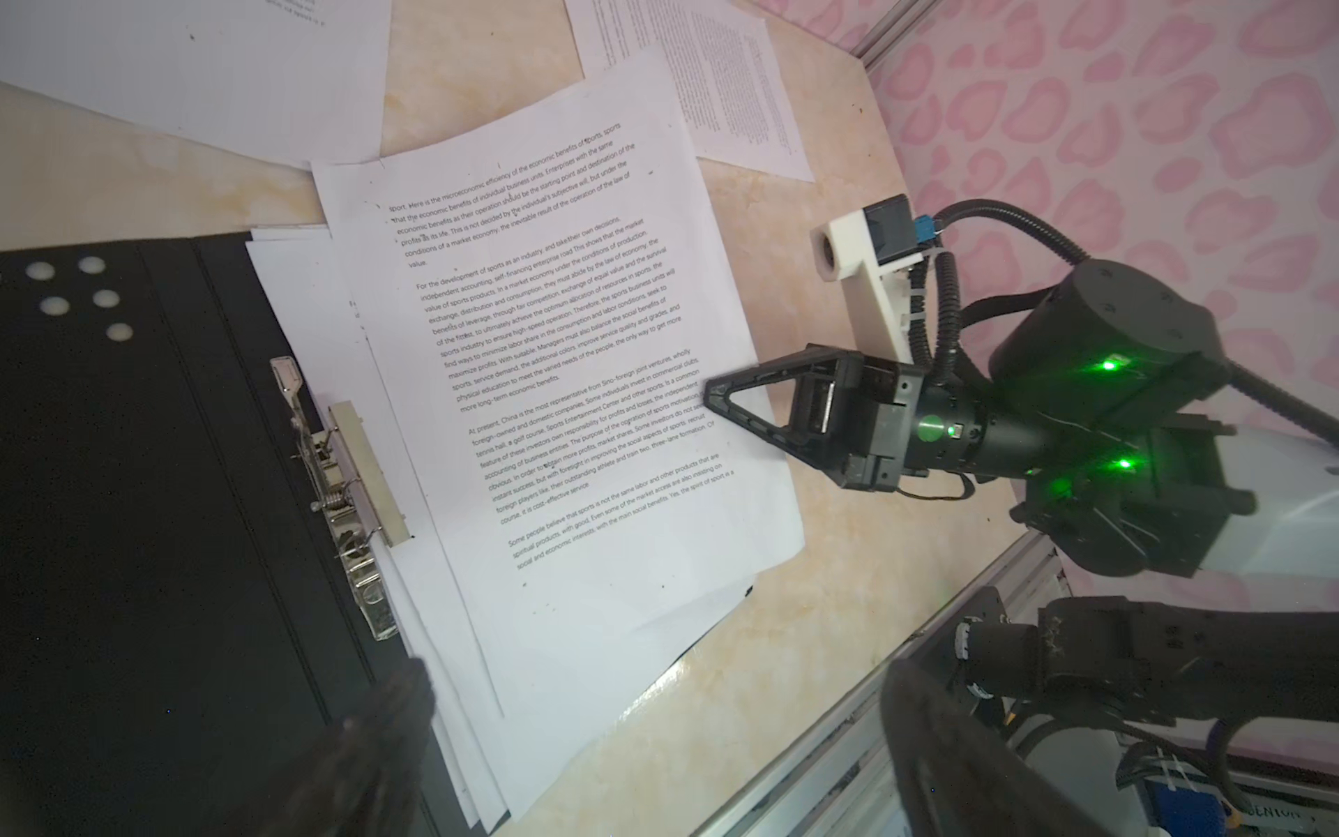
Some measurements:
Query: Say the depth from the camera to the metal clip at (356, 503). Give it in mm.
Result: Depth: 220 millimeters.
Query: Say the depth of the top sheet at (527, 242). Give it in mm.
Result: Depth: 286 millimeters.
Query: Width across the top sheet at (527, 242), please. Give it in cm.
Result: Around 20.6 centimeters across.
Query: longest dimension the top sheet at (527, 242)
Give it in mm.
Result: Roughly 306 millimeters.
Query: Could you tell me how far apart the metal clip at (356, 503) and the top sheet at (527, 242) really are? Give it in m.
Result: Best guess: 0.165 meters.
